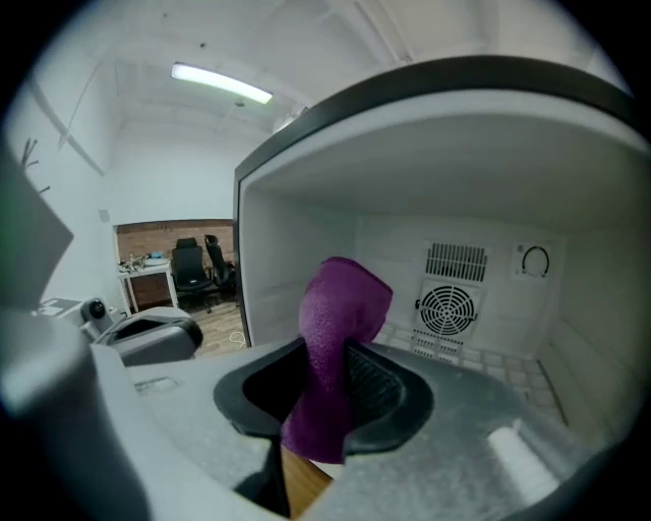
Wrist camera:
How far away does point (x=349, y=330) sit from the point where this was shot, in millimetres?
97 millimetres.
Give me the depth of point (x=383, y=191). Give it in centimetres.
12.8 centimetres.
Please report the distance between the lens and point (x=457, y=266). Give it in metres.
0.184 metres.
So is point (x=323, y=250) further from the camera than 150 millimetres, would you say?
Yes.
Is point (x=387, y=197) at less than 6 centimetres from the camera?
No.
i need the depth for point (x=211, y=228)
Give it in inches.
97.2 inches.
